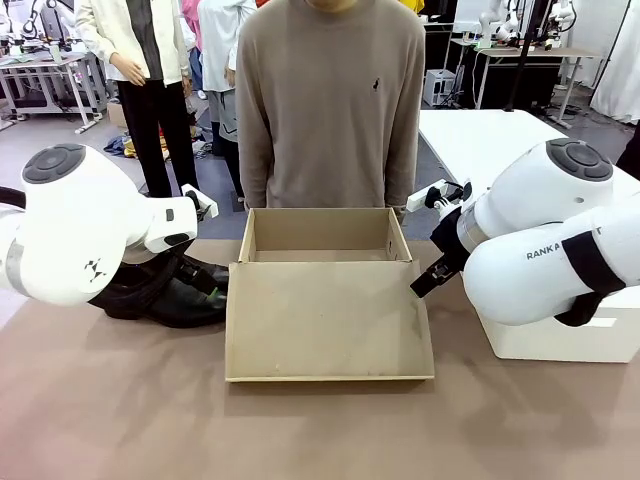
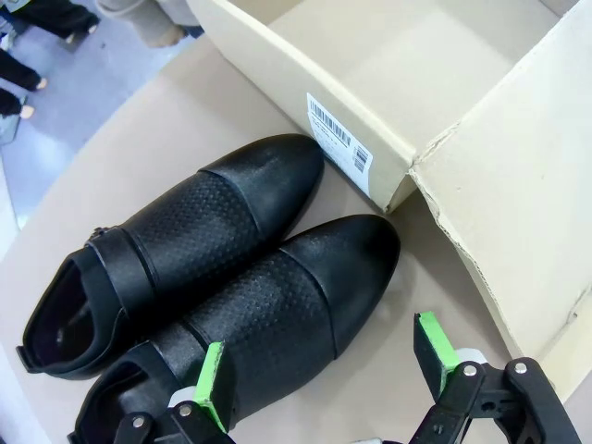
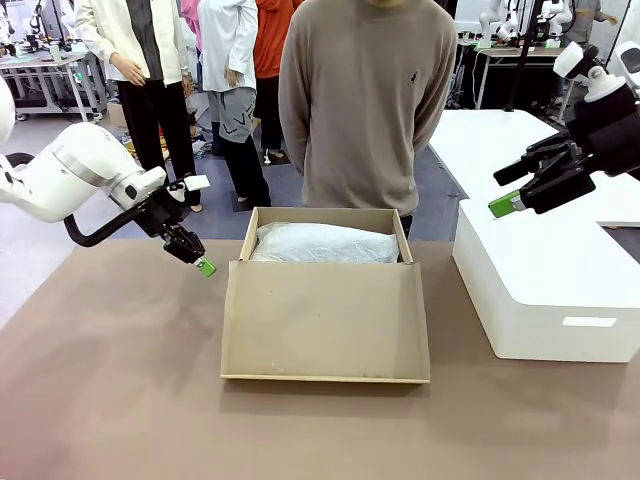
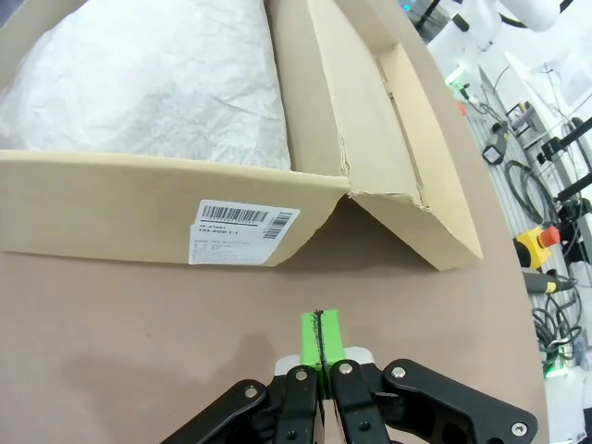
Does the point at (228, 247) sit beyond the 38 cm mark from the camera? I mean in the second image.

no

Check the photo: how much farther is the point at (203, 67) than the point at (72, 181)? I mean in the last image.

The point at (203, 67) sits 7.8 cm further back.

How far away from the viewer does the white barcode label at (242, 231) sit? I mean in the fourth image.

17.6 cm.

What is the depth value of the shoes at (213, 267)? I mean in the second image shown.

That's 20.6 cm.

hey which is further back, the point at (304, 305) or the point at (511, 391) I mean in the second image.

the point at (304, 305)

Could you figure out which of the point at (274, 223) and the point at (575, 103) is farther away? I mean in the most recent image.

The point at (575, 103) is further.

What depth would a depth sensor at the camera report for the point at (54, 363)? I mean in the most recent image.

That's 16.4 cm.

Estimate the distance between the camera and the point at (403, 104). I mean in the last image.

That's 39.5 cm.

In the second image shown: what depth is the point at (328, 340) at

Somewhere near 20.8 cm.

